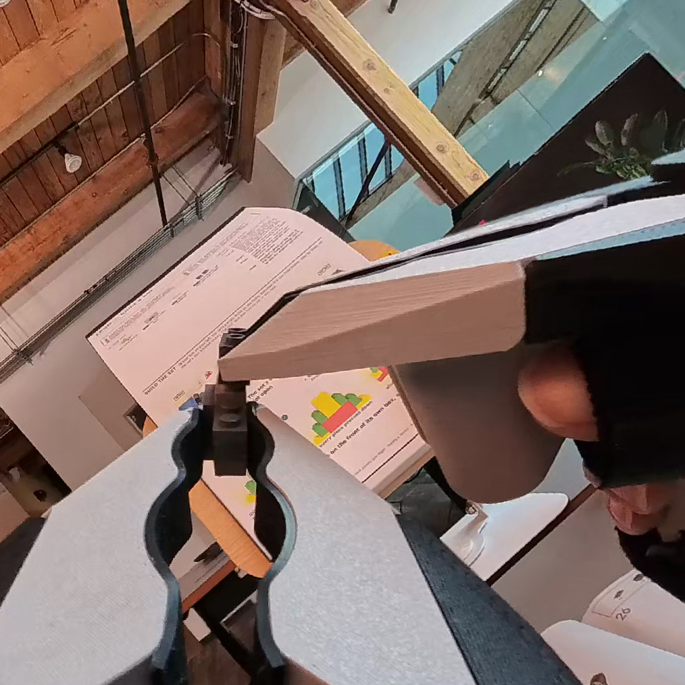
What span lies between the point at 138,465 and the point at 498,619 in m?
0.068

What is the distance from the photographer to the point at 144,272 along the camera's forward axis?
4747 millimetres

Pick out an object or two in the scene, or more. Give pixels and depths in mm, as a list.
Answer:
- printed sheet (232, 303): 612 mm

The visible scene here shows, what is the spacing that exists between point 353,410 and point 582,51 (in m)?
5.933

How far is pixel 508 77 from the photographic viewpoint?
18.059 feet

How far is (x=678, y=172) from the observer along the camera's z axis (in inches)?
6.01

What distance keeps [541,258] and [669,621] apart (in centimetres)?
31.1

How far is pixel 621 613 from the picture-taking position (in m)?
0.349

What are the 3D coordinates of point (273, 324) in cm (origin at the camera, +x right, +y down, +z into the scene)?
(-1.7, -0.3, 12.5)

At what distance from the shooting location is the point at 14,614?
0.205 ft

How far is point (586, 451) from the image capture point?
0.125 meters

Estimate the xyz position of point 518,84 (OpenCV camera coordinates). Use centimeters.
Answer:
(132.8, -201.6, 550.8)

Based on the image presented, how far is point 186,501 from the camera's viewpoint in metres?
0.099

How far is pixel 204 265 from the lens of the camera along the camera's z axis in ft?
2.265
